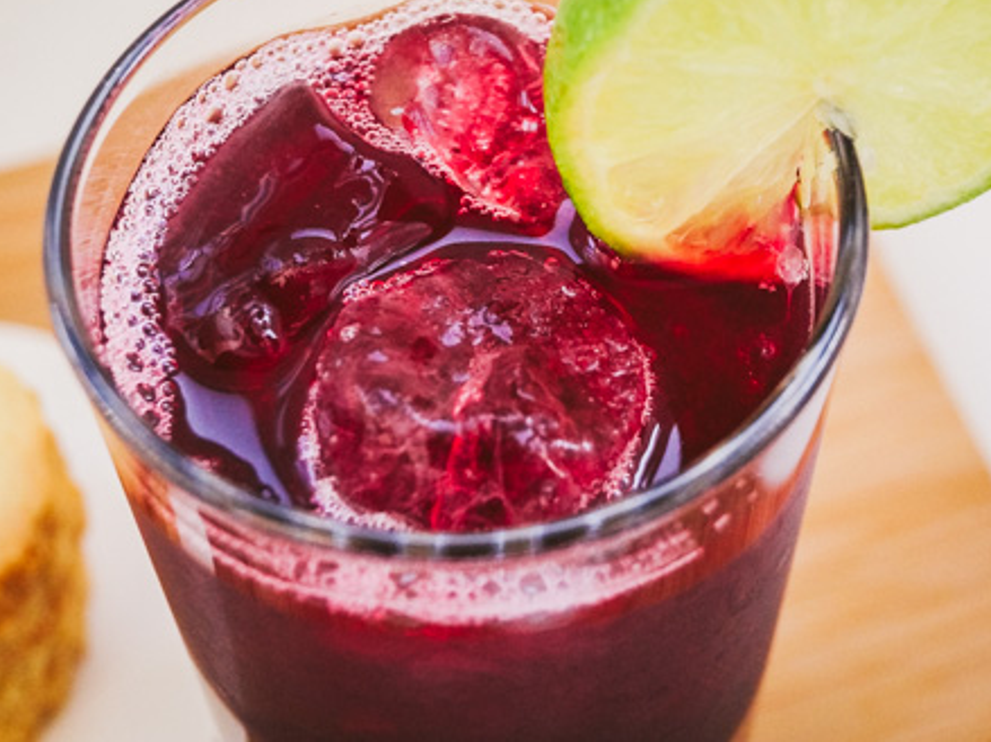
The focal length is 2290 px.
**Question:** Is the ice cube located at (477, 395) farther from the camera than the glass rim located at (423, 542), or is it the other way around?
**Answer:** ice cube

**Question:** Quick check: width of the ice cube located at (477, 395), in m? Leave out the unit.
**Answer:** 0.035

